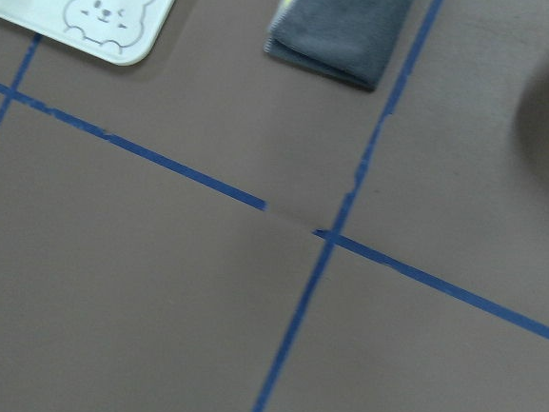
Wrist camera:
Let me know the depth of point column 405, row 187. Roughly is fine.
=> That's 41 cm.
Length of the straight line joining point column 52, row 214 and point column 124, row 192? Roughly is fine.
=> Best guess: 8 cm.
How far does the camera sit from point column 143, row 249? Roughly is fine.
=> About 45 cm from the camera.
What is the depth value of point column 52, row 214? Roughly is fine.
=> Depth: 47 cm.
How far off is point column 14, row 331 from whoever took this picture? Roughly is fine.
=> It's 46 cm away.
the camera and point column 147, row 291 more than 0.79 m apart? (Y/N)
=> N.
